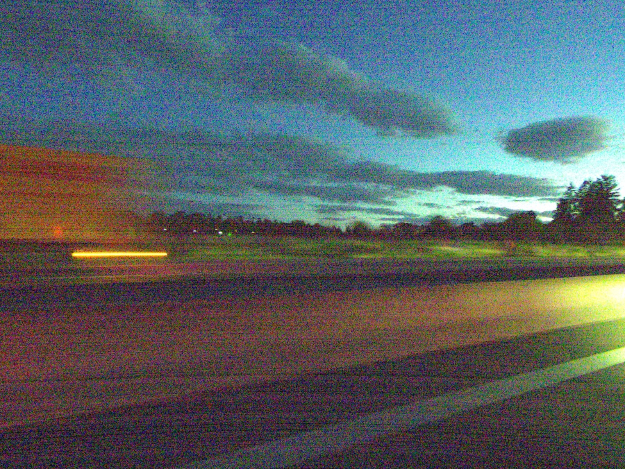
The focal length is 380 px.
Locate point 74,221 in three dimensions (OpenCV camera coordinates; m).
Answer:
(-8.02, -0.44, 12.77)

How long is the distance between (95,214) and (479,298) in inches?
491

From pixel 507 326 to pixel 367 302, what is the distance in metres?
2.66

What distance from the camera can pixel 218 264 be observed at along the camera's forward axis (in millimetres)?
18580

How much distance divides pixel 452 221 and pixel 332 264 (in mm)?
32168

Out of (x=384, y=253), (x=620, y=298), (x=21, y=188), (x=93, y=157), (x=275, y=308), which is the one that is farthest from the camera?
(x=384, y=253)

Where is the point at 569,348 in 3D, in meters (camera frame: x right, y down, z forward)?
(3.55, 1.51, 5.39)

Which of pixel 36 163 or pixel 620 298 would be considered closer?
pixel 620 298

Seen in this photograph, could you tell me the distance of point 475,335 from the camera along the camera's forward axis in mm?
5466

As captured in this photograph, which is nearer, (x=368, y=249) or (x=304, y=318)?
(x=304, y=318)

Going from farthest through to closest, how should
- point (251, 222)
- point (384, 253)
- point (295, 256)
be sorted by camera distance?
1. point (251, 222)
2. point (384, 253)
3. point (295, 256)

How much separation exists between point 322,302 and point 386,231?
131 ft

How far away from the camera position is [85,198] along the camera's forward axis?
1291 centimetres

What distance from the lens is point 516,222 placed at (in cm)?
5594

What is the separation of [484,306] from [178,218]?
11.7 metres

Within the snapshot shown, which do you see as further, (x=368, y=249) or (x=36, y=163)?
(x=368, y=249)

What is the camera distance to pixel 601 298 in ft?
25.5

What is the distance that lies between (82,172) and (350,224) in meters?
32.6

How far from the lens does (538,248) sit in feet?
146

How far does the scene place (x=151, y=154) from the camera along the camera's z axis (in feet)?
46.1

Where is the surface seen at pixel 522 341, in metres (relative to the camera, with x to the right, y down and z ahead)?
(3.09, 1.51, 5.73)

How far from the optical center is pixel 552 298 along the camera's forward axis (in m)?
6.85

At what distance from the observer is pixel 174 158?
14.4 meters
